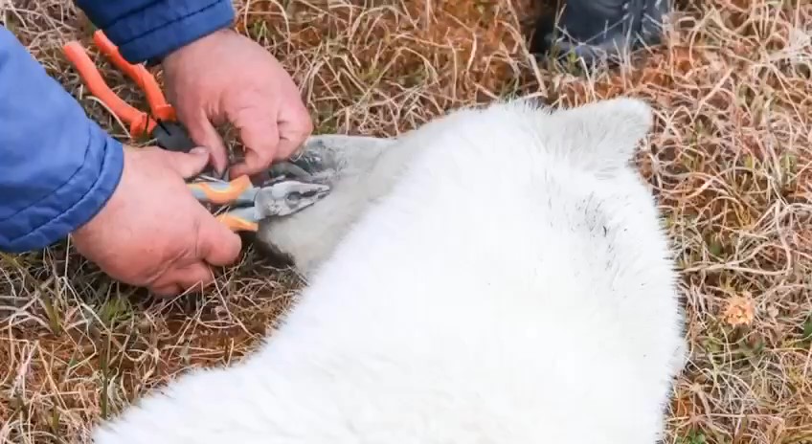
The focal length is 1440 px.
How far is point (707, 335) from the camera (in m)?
1.036
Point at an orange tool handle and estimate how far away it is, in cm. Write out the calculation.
Pixel: (105, 91)
Edges: (64, 46), (146, 133)
Span in pixels = √((146 − 64)² + (133 − 46)²) = 120 px
Physical span ≈ 8.9 cm
Depth = focal length × physical span / span in pixels = 1440 × 8.9 / 120 = 106.8 cm
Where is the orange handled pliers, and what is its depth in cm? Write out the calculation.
Pixel: (257, 199)
Edges: (198, 200), (327, 194)
Span in pixels = √((327 − 198)² + (200 − 194)²) = 129 px
Physical span ≈ 8.6 cm
Depth = focal length × physical span / span in pixels = 1440 × 8.6 / 129 = 96.0 cm
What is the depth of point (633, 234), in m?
0.867
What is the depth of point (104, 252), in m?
0.897
